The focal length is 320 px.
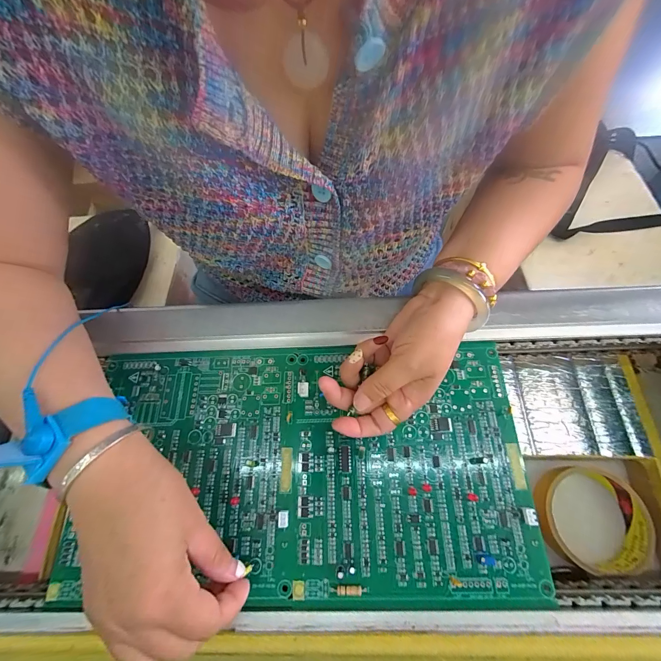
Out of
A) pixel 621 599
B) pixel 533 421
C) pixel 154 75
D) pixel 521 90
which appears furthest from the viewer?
pixel 533 421

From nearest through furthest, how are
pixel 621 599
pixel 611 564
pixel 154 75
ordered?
1. pixel 154 75
2. pixel 621 599
3. pixel 611 564

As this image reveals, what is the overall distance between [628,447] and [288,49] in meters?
0.464

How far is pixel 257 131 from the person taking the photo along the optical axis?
7.95 inches

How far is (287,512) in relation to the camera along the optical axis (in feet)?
0.801

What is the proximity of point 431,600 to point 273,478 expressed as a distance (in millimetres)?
137

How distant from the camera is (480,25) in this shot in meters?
0.169

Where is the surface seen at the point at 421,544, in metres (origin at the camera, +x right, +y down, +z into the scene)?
(0.066, 0.155, 0.232)

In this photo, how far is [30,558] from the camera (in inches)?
12.72

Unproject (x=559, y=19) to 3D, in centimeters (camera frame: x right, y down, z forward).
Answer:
(12.2, -16.5, 17.1)

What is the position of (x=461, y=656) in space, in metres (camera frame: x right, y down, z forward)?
(0.080, 0.200, 0.197)

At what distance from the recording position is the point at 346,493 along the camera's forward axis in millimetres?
249

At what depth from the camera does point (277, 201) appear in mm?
237

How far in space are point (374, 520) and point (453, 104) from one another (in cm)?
28.5

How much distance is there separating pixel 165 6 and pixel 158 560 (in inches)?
10.96

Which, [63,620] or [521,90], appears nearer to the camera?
[521,90]

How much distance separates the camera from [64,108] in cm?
17.6

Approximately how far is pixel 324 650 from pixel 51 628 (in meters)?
0.186

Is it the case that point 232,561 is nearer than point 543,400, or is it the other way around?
point 232,561

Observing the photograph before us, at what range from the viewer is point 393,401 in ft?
0.802

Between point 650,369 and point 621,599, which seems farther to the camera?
point 650,369

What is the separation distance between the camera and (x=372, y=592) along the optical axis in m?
0.222

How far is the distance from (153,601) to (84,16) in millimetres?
286
